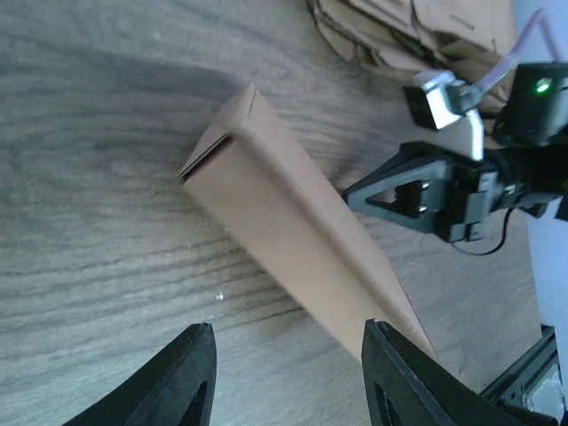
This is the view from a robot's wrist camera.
Operator: At what distance from the camera does the spot at pixel (30, 138) appear?
Robot: 7.0 inches
Operator: Determine the distance from the spot at pixel (121, 185) to the spot at pixel (462, 92).
Robot: 9.7 inches
Operator: Camera-to-spot at pixel (462, 92) range?
Robot: 10.2 inches
Operator: Check whether the distance from the camera to the spot at pixel (122, 167) is below 10 inches. (Y/N)
Robot: Y
Operator: What depth does the camera see the spot at pixel (68, 219) at?
Robot: 7.3 inches
Operator: Determine the distance from the spot at pixel (30, 138) to the spot at pixel (504, 114).
Robot: 13.6 inches
